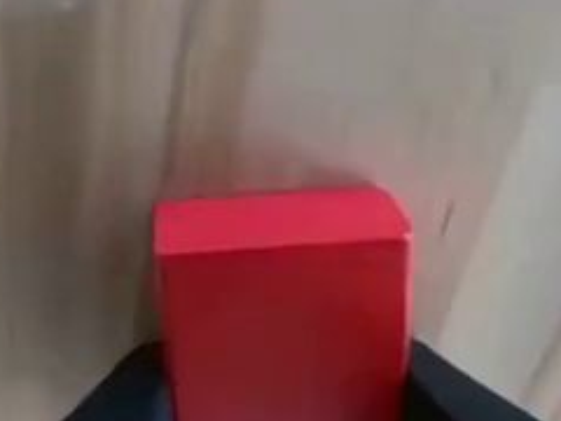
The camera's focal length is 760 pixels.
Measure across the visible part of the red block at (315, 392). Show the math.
Real size ≈ 2.8 cm
Edge pixels: (175, 404), (401, 385)
Size in the image = √((401 - 175)² + (404 - 385)²) = 227 px
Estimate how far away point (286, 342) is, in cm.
8.9
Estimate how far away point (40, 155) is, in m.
0.091
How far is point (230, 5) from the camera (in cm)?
8.3
